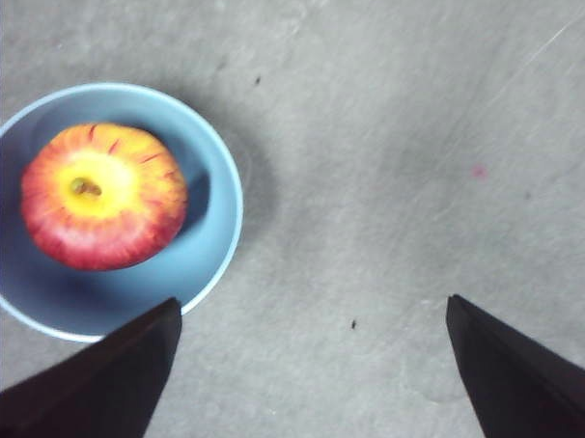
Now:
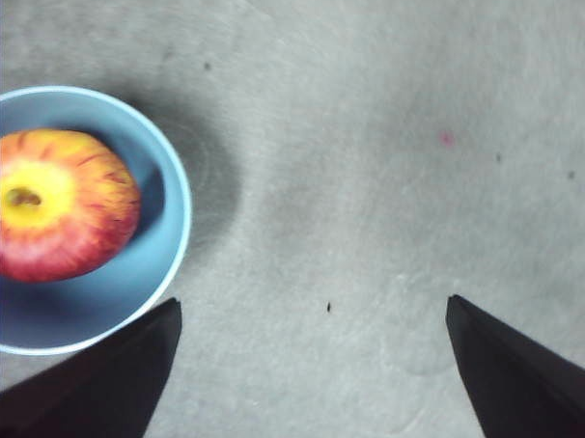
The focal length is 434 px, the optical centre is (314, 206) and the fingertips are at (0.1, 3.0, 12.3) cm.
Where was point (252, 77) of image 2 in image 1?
[299, 95]
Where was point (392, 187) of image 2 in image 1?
[424, 213]
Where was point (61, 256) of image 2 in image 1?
[117, 246]
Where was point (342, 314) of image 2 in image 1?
[365, 333]
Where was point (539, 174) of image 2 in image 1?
[564, 215]
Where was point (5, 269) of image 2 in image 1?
[61, 254]
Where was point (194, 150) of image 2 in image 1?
[239, 158]
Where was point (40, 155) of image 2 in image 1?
[108, 149]
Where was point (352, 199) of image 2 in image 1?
[385, 221]
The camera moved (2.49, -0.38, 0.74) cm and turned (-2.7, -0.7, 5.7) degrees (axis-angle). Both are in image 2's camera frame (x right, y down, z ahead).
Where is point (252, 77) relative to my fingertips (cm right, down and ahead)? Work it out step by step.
In image 1: (299, 95)
Lens distortion: small
Without the rotation = (299, 95) rotated by (2.7, 0.7, -5.7) degrees = (292, 75)
Parallax in x = 292 − 252 = 40 px
Pixels from centre = 292 − 314 = -22 px
Depth = (focal length × move right − pixels from centre × move ahead) / parallax = (434 × 2.49 − (-22) × 0.74) / 40 = (1080.66 − (-16.28)) / 40 = 1096.94 / 40 = 27.4 cm
Right of the camera = (x − centre x) × depth / focal length = (252 − 314) × 27.4 / 434 = -3.9 cm
Down from the camera = (y − centre y) × depth / focal length = (77 − 206) × 27.4 / 434 = -8.1 cm
Offset = (right, down, depth) − fingertips = (-3.9, -8.1, 27.4) − (0.1, 3.0, 12.3) = (-4.0, -11.1, 15.1) cm
Between the fingers? no
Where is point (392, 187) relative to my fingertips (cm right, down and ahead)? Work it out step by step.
In image 1: (424, 213)
Lens distortion: small
Without the rotation = (424, 213) rotated by (2.7, 0.7, -5.7) degrees = (429, 181)
Parallax in x = 429 − 392 = 37 px
Pixels from centre = 429 − 314 = 115 px
Depth = (focal length × move right − pixels from centre × move ahead) / parallax = (434 × 2.49 − 115 × 0.74) / 37 = (1080.66 − 85.1) / 37 = 995.56 / 37 = 26.9 cm
Right of the camera = (x − centre x) × depth / focal length = (392 − 314) × 26.9 / 434 = 4.8 cm
Down from the camera = (y − centre y) × depth / focal length = (187 − 206) × 26.9 / 434 = -1.2 cm
Offset = (right, down, depth) − fingertips = (4.8, -1.2, 26.9) − (0.1, 3.0, 12.3) = (4.7, -4.2, 14.6) cm
Between the fingers? no
